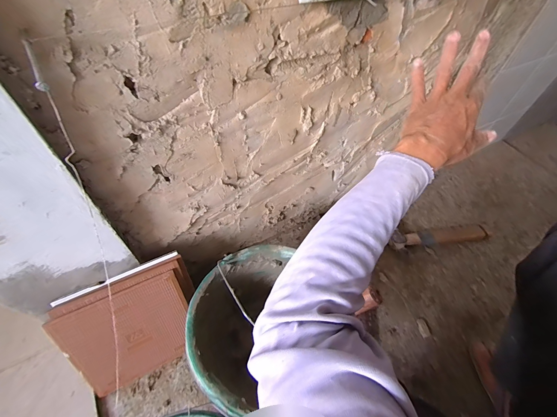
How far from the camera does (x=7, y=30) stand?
0.226 meters

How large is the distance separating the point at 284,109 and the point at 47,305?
487 mm

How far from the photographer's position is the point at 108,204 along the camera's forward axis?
0.395 m

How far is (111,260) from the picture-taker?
435 mm

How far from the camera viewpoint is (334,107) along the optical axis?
1.570ft

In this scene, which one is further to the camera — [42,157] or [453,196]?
[453,196]

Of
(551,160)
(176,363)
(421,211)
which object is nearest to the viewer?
(176,363)

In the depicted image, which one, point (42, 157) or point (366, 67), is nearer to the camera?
point (42, 157)

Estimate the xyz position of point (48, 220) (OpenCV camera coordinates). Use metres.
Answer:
(-0.278, 0.014, 0.335)

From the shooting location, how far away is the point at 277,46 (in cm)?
35.5

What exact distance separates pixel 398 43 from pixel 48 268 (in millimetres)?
632

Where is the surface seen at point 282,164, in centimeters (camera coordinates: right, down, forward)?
(0.8, -8.4, 53.2)

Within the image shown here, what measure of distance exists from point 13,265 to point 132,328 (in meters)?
0.216

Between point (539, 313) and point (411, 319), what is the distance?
11.29 inches

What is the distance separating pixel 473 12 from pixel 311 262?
0.550 meters

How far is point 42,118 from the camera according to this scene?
281 mm

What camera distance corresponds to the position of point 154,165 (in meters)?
0.390

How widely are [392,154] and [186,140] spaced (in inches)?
10.64

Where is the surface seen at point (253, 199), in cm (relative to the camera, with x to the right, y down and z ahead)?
(-5.2, -1.9, 56.5)

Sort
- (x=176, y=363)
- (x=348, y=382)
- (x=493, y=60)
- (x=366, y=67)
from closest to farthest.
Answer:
(x=348, y=382) → (x=366, y=67) → (x=176, y=363) → (x=493, y=60)

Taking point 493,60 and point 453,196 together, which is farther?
point 453,196

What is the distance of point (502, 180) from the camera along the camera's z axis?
94.4cm

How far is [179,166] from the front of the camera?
0.413 m
